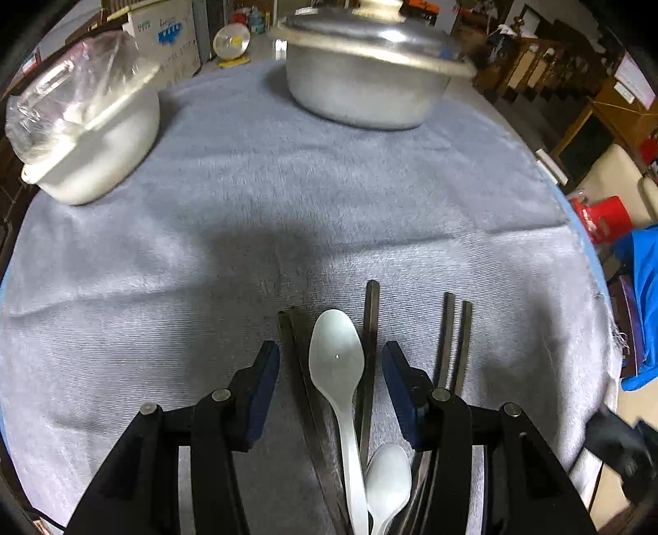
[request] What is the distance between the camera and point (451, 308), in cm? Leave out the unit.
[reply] 15.8
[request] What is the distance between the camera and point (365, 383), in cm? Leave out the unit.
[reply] 13.4
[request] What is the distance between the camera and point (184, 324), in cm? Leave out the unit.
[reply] 13.7
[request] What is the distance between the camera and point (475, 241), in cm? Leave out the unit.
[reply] 18.2
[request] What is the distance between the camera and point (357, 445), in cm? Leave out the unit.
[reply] 11.4
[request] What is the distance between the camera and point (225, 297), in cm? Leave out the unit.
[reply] 14.6
